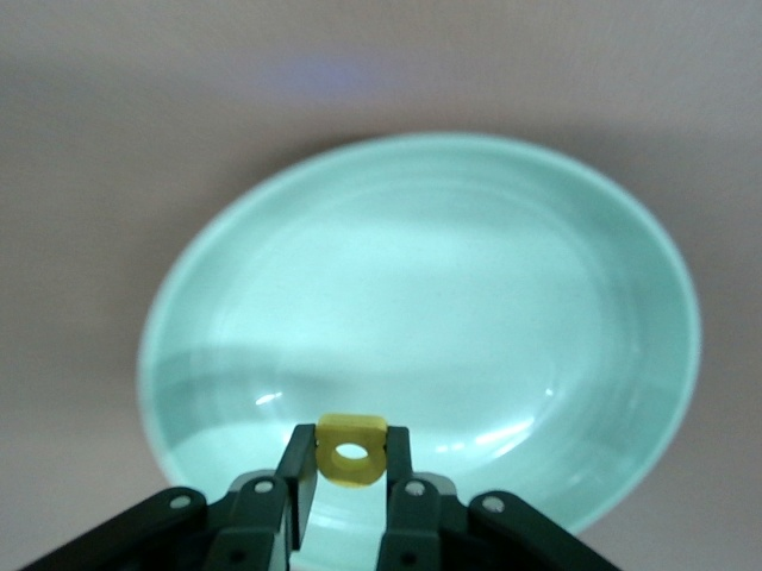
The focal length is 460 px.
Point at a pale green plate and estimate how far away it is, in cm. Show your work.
Pixel: (467, 288)
Edges: (155, 302), (699, 346)
Span in the image = √((699 − 155)² + (346 − 302)²) = 546 px
Actual span ≈ 18.5 cm
Depth = focal length × actual span / span in the image = 460 × 18.5 / 546 = 15.6 cm
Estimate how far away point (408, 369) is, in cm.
18.7
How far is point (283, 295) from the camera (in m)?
0.167
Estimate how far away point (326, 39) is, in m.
0.137
